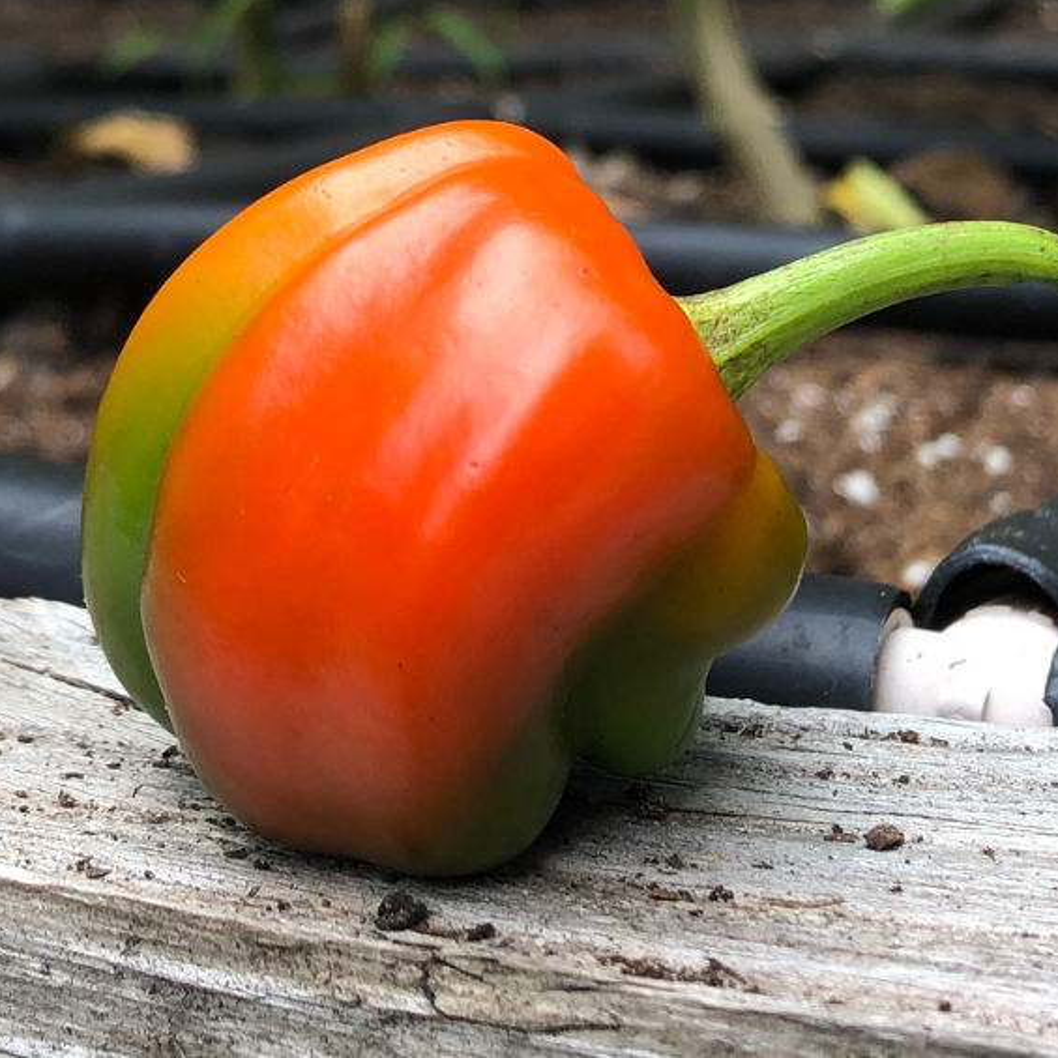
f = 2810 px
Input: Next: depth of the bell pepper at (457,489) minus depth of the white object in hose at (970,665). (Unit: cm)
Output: -4.4
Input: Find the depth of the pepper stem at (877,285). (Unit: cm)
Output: 27.8
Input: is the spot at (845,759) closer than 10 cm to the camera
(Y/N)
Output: N
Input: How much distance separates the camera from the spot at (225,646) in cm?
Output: 26.8
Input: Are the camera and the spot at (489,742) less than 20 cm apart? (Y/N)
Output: N
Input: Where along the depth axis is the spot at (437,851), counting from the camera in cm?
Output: 27.0
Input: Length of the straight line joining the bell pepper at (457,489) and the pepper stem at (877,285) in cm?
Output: 4.8
